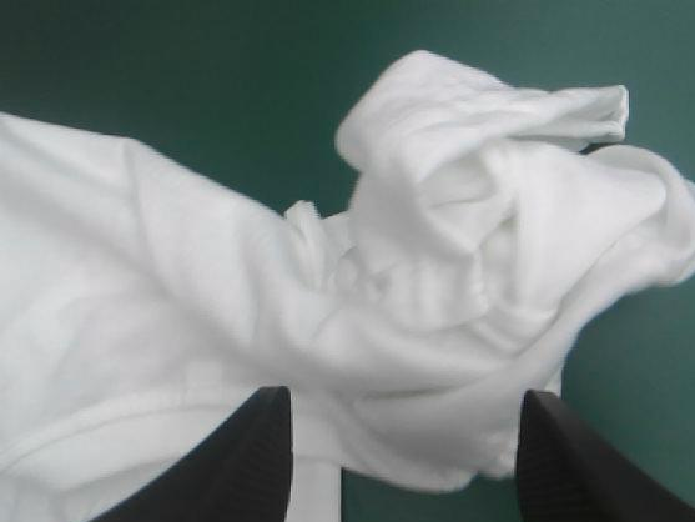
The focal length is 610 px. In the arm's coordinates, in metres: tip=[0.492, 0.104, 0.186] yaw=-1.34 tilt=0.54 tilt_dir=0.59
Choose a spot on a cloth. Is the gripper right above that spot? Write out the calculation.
Cloth: pixel (162, 296)
Spot straight below the gripper: (448, 406)
Gap right in the picture ≈ -0.116 m
Gap up in the picture ≈ 0.037 m
Picture right, in the arm's axes = (cos(yaw), sin(yaw)) = (cos(-1.34), sin(-1.34)) = (0.229, -0.973)
Picture up, in the arm's axes = (-sin(yaw), cos(yaw)) = (0.973, 0.229)
Move = gap right * picture right + gap up * picture up = -0.116 * (0.229, -0.973) + 0.037 * (0.973, 0.229) = (0.009, 0.121) m
Target = tip + move = (0.492, 0.104) + (0.009, 0.121) = (0.501, 0.225) m
Distance to move = sqrt(0.009^2 + 0.121^2) = 0.121 m
Lined up (within 0.02 m)? 0.121 >= 0.02, so no
